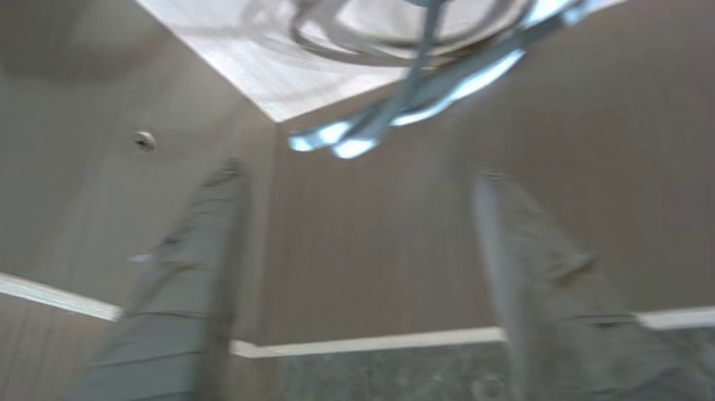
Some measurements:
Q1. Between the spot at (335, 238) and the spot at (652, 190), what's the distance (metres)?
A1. 0.117 metres

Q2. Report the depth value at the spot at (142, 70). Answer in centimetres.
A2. 18.8 centimetres

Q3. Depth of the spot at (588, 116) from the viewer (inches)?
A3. 7.1 inches

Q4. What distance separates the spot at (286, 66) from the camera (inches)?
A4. 8.8 inches

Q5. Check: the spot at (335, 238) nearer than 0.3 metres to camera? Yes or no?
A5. Yes

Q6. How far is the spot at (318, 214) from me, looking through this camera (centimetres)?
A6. 22.1 centimetres

